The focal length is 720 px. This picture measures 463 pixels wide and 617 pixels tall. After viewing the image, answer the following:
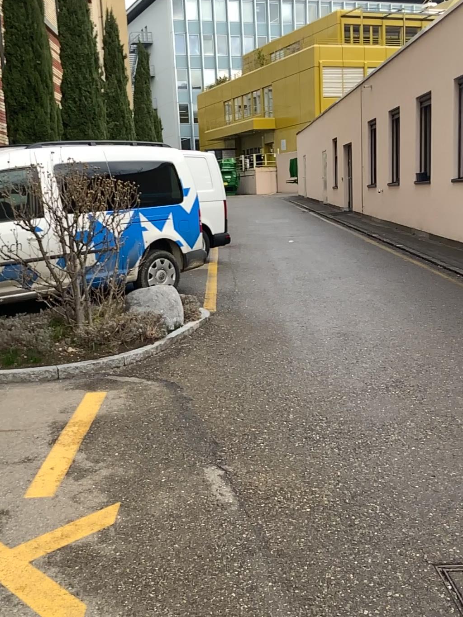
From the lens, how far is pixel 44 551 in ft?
9.34

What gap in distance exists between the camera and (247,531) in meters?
3.11

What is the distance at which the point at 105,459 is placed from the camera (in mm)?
3879

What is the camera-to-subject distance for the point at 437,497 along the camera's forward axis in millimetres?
3393

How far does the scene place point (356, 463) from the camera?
378 cm

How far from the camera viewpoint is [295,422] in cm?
436

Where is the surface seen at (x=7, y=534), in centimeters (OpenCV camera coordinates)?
(-97, 98, 308)

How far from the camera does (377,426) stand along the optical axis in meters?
4.30

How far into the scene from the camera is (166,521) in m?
3.21

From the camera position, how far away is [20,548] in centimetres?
280

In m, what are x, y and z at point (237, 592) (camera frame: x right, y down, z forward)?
(0.02, 1.05, 2.65)

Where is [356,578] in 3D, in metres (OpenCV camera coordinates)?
(0.47, 1.02, 2.72)
